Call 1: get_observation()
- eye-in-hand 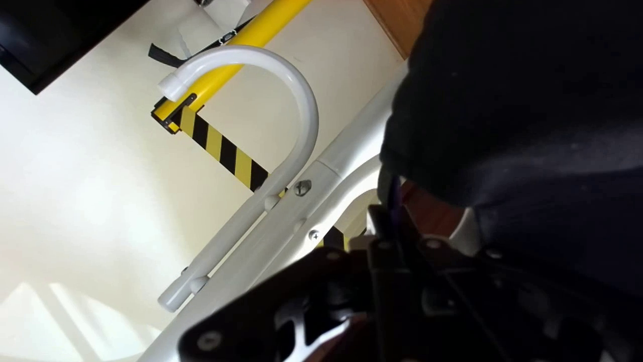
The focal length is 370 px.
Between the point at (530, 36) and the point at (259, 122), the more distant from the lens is the point at (259, 122).
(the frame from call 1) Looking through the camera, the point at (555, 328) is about 102 millimetres away.
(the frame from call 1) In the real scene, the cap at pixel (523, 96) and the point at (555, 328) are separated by 67 millimetres, point to point.
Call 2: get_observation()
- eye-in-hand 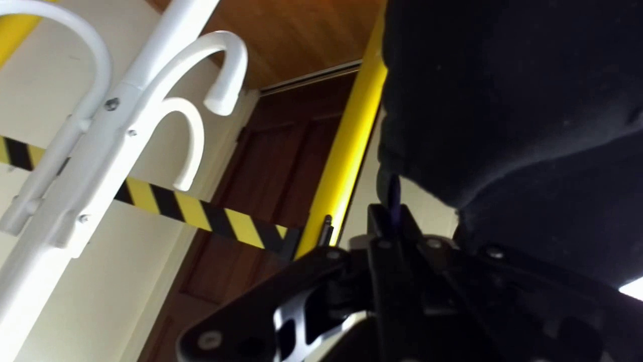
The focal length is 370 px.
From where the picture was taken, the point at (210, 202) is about 1957 millimetres away.
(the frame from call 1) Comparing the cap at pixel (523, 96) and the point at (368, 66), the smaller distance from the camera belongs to the cap at pixel (523, 96).
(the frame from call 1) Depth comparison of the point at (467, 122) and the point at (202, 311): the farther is the point at (202, 311).
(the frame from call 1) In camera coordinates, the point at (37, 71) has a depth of 1003 millimetres.
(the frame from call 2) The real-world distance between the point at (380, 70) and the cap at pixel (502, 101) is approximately 741 millimetres.
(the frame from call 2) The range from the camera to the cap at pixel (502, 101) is 112 millimetres.
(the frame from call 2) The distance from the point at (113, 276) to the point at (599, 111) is 1914 millimetres.
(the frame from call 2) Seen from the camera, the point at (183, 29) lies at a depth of 383 millimetres.
